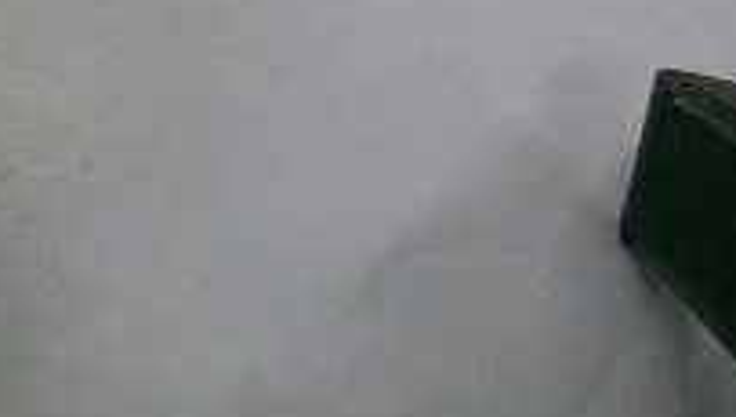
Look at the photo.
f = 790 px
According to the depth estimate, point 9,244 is 9 centimeters from the camera.
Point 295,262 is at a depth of 10 centimeters.
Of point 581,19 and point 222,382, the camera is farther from point 581,19.
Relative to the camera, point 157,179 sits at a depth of 10 centimeters.
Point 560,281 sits 10 centimeters from the camera.
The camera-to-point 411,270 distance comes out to 10 centimeters.
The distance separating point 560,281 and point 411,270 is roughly 2 centimeters.
